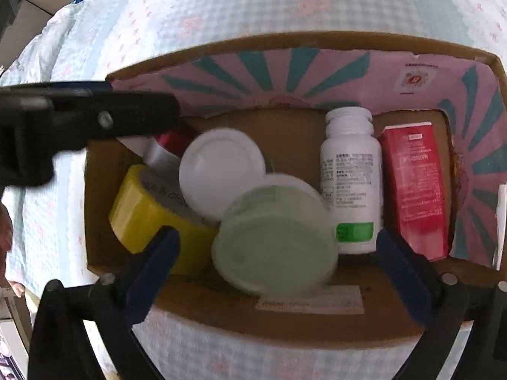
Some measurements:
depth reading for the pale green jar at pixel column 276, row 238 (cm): 12.9
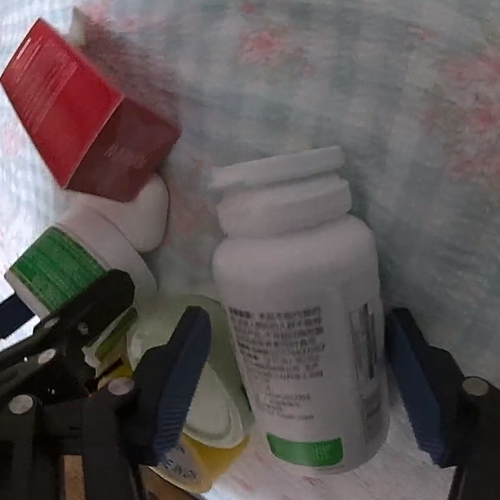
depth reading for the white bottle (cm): 8.7
